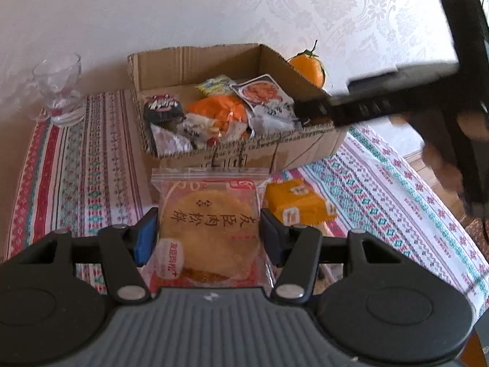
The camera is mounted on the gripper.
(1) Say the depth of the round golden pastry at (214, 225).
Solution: about 13.0cm
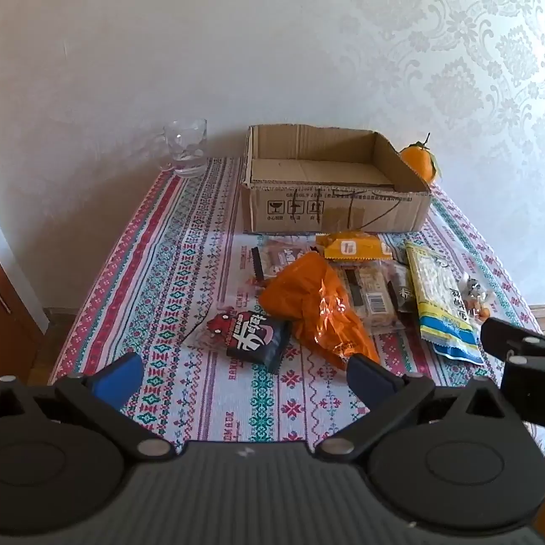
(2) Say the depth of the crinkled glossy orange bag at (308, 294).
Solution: about 27.7cm
